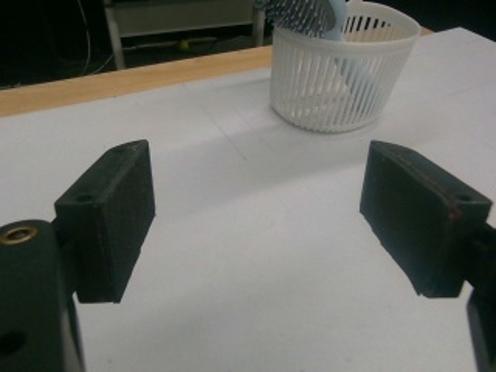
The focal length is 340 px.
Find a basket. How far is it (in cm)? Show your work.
Position in the image: (340, 73)
Endpoints: (273, 62), (400, 69)
Size in pixels = sqrt((400 - 273)**2 + (69 - 62)**2) = 127 px
Real size ~ 11.8 cm
Depth = focal length * real size / size in pixels = 340 * 11.8 / 127 = 31.6 cm
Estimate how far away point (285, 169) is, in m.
0.300
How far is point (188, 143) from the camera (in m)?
0.318
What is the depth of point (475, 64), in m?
0.495
